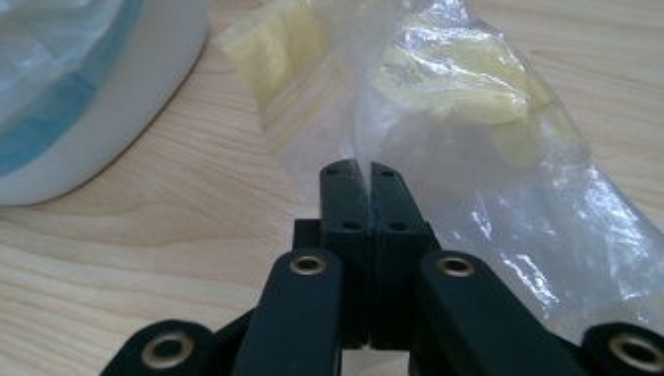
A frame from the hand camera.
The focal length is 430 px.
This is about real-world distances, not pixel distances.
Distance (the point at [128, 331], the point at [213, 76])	149 millimetres
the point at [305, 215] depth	196 millimetres
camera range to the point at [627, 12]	256 millimetres
